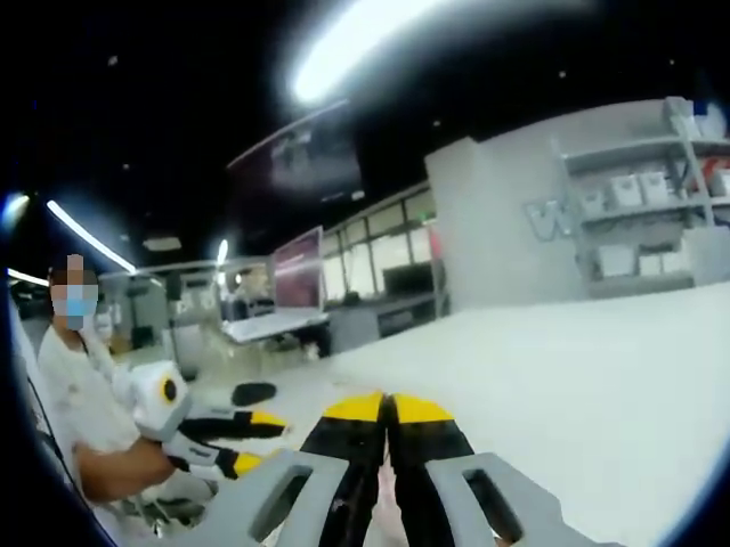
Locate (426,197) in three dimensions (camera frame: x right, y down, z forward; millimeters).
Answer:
(731, -1363, 3665)

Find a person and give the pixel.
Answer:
(81, 388)

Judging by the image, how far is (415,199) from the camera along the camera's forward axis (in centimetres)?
379.6

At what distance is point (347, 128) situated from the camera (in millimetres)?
583

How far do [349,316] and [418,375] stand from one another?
6.834ft

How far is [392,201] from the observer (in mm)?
4145

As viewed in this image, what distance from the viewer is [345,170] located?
597mm

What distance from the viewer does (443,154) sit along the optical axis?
9.172 ft

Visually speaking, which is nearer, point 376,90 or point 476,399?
point 476,399

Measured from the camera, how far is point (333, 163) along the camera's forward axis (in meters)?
0.606

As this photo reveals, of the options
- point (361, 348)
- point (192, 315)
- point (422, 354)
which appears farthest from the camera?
point (192, 315)

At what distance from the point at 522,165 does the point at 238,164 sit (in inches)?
109.25

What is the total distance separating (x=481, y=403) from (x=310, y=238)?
1.956ft

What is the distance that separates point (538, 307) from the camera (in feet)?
3.051

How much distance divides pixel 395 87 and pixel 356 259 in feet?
11.325

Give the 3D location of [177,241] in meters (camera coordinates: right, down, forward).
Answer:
(-4.120, -0.853, 3.585)

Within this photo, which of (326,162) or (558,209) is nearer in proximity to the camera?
(326,162)

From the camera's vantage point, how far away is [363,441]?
65 mm
